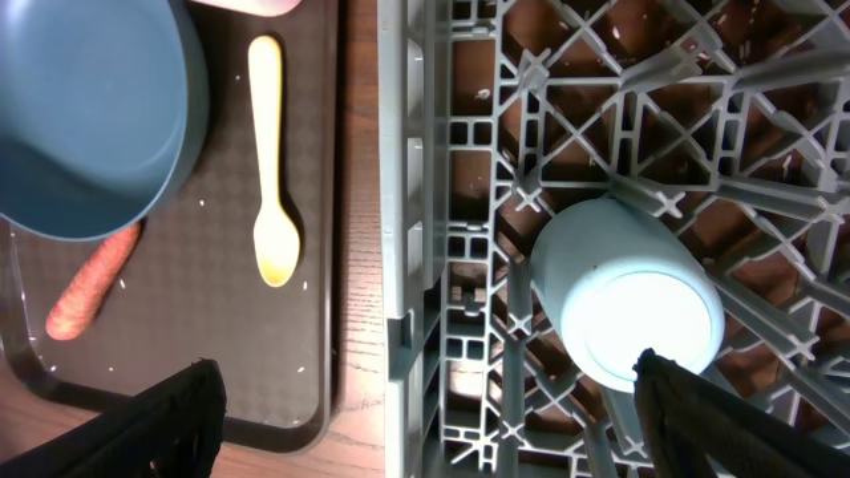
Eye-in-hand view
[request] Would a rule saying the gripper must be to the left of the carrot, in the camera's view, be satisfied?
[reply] No.
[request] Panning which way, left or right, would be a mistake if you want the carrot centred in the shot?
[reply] Right.
